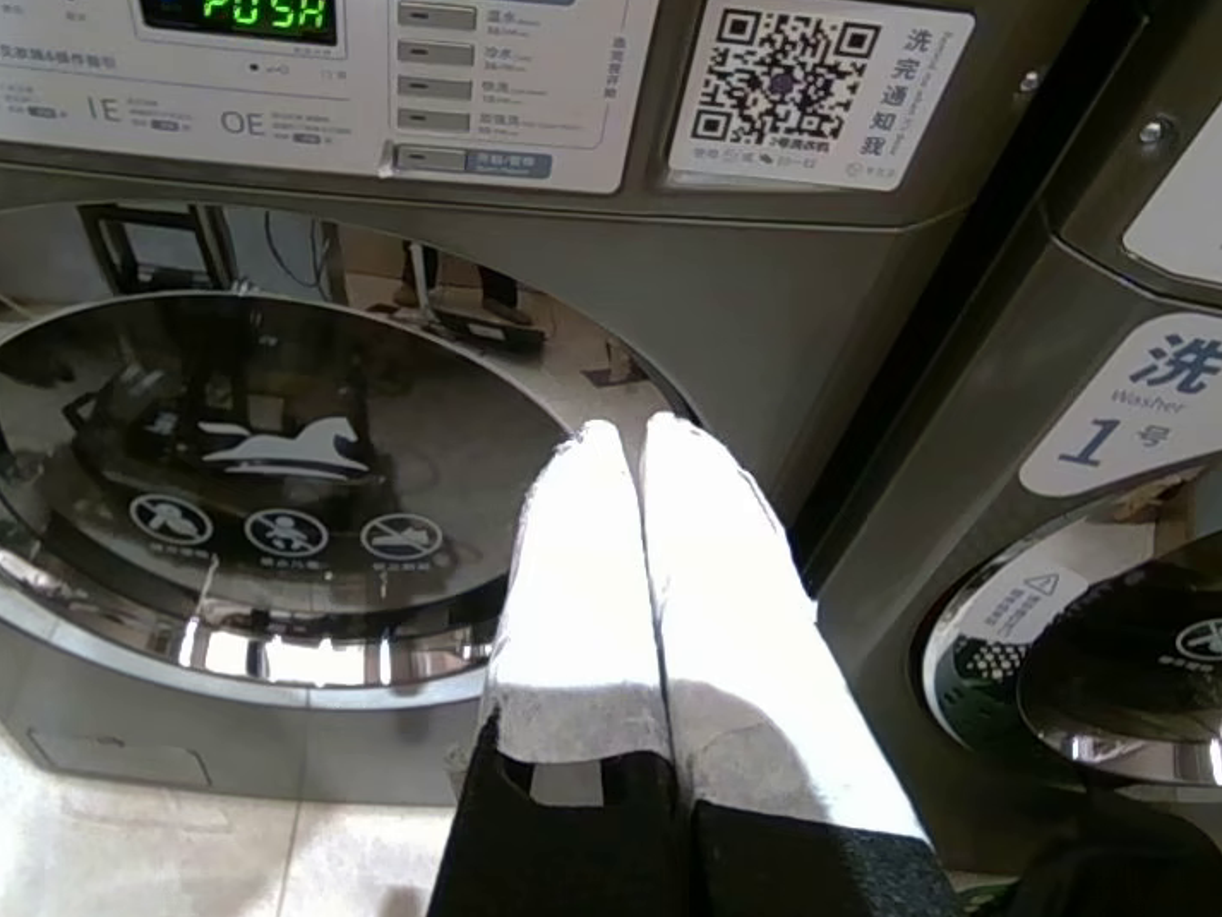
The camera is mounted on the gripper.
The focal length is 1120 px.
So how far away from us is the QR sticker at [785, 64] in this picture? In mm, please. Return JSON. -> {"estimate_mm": 426}
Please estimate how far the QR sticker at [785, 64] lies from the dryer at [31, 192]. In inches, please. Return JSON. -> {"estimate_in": 12.6}
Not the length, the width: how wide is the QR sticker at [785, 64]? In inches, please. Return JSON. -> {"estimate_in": 2.4}
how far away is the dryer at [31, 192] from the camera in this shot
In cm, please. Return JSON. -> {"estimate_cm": 47.8}
